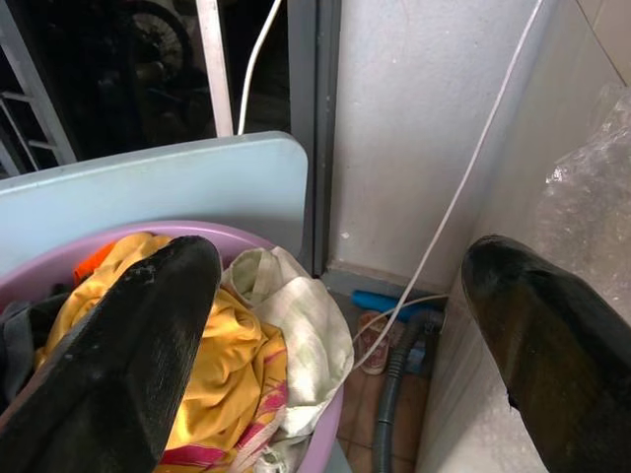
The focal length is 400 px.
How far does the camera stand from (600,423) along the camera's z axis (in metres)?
0.060

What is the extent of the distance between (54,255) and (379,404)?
2.256ft

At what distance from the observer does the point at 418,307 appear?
0.960m

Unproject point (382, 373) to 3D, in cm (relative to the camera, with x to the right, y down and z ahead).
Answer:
(13.7, 30.9, 88.9)

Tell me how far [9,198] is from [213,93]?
0.621 metres

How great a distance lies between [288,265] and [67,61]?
97.4cm

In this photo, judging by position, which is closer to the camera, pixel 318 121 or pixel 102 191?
pixel 102 191

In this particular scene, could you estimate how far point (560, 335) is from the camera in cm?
6.6

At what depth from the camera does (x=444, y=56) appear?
663 mm

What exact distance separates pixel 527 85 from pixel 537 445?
69.6cm

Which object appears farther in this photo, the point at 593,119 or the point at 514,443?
the point at 514,443

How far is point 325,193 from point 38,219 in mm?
574

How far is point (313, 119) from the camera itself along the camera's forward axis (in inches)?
29.37

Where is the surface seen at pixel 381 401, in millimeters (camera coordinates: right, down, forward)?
(127, 349, 837)

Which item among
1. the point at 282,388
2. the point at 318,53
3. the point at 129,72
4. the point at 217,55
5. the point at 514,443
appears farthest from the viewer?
the point at 129,72

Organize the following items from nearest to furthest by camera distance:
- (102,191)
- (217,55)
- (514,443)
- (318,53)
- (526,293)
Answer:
(526,293)
(514,443)
(102,191)
(318,53)
(217,55)

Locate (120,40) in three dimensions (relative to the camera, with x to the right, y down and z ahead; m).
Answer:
(-0.489, -0.477, 0.965)

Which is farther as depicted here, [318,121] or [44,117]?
[44,117]

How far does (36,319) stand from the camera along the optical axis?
0.255m

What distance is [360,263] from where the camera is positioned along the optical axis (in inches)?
39.45

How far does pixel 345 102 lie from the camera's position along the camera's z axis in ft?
2.494

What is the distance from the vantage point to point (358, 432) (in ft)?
2.698

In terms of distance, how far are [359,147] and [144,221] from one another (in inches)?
20.02
